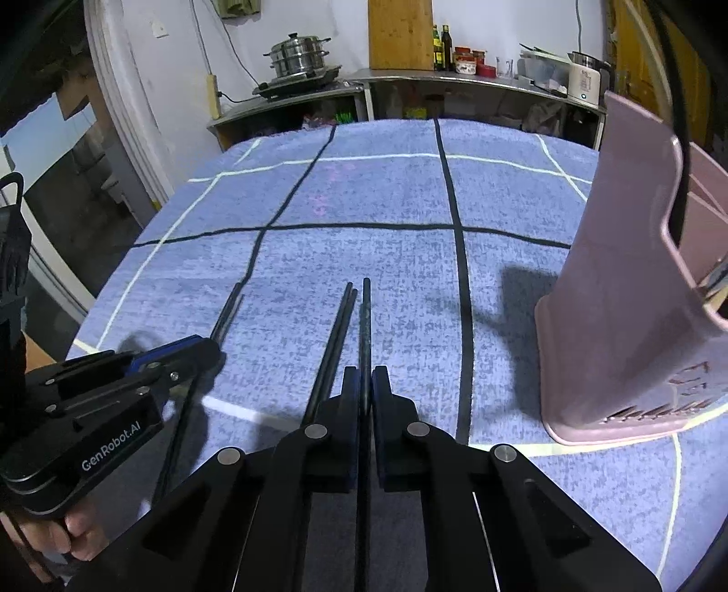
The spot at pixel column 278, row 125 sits 109.4 centimeters from the camera.
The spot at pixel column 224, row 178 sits 34.8 centimeters from the camera.
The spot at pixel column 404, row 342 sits 15.5 centimeters from the camera.
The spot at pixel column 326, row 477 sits 6.4 centimeters from the camera.
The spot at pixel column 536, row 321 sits 14.9 centimeters from the camera.
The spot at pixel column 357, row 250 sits 20.5 centimeters from the camera.
